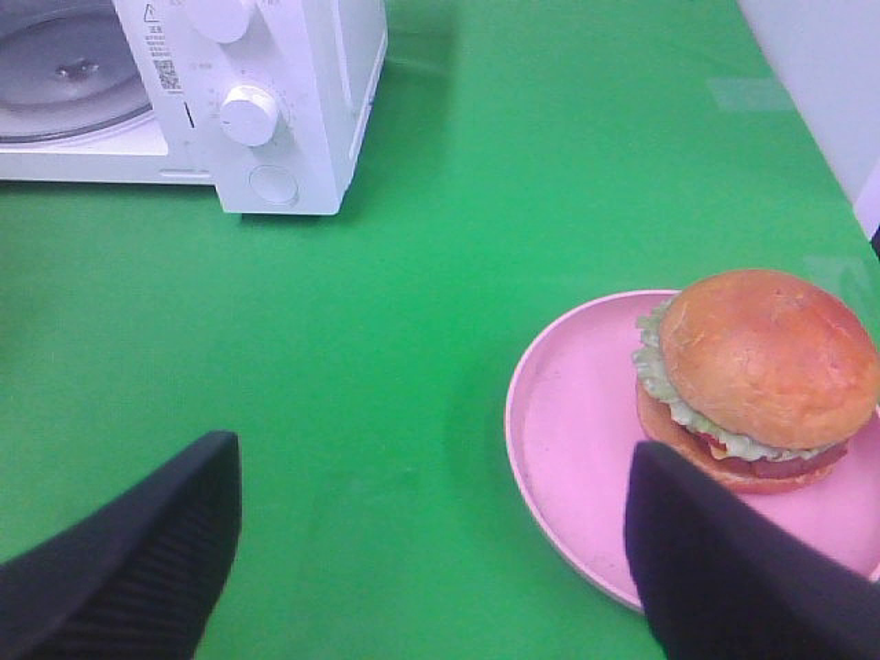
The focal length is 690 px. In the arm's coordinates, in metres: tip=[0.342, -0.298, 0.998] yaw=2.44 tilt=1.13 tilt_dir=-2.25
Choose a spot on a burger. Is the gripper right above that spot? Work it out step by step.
Burger: at (755, 377)
Spot straight below the gripper: below the image
Gap right in the image ~ 0.150 m
Gap up in the image ~ 0.141 m
Image right, in the arm's axes = (cos(yaw), sin(yaw)) = (cos(2.44), sin(2.44)) = (-0.764, 0.645)
Image up, in the arm's axes = (-sin(yaw), cos(yaw)) = (-0.645, -0.764)
Move = gap right * image right + gap up * image up = 0.150 * (-0.764, 0.645) + 0.141 * (-0.645, -0.764) = (-0.206, -0.011) m
Goal = tip + move = (0.342, -0.298) + (-0.206, -0.011) = (0.136, -0.309) m
Distance to move = sqrt((-0.206)**2 + (-0.011)**2) = 0.206 m
Lined up (within 0.02 m)? 0.206 >= 0.02, so no
